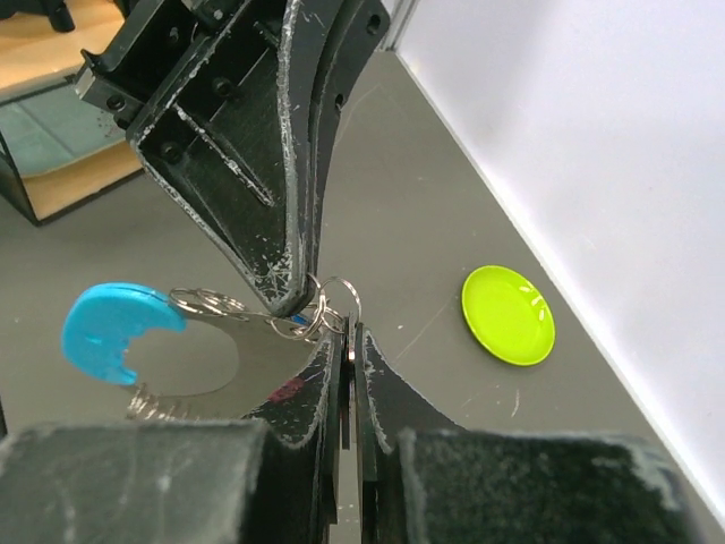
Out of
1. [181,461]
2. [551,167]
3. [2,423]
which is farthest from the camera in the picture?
[551,167]

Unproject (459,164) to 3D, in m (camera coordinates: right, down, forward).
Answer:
(0.170, -0.194, 0.778)

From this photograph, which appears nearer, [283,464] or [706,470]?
[283,464]

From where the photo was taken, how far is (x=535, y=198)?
0.739 metres

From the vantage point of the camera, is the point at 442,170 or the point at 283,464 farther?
the point at 442,170

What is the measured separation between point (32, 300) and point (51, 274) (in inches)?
1.24

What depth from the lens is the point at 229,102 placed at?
0.524 feet

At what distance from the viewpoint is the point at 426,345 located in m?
0.568

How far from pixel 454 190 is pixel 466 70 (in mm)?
232

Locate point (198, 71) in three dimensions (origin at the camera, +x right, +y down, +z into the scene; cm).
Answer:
(-5.5, -6.8, 14.7)

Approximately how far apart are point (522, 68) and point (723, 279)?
1.361ft

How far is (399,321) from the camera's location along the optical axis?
571 mm

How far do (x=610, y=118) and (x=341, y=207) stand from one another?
394 millimetres

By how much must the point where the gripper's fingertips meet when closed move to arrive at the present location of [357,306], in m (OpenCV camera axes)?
(-0.003, 0.018, 0.398)

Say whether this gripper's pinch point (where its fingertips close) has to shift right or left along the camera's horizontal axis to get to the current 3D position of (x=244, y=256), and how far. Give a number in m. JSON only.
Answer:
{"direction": "left", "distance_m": 0.037}

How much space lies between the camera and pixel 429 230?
0.671 meters

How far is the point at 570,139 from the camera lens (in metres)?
0.666

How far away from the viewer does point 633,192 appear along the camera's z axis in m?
0.610

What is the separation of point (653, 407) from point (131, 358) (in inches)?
27.64

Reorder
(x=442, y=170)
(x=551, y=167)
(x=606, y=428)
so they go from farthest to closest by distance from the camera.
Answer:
1. (x=442, y=170)
2. (x=551, y=167)
3. (x=606, y=428)

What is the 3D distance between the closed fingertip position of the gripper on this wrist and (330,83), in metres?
0.091

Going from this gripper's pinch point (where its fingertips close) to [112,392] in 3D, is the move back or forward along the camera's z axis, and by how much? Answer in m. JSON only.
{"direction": "forward", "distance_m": 0.264}

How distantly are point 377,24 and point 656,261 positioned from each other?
0.601 metres

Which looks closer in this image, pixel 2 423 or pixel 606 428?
pixel 2 423

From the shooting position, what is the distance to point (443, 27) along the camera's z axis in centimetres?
80.3

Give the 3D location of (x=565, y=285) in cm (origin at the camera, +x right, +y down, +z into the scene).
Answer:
(33.1, 1.5, 71.9)

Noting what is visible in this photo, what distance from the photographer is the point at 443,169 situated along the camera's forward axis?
0.755m
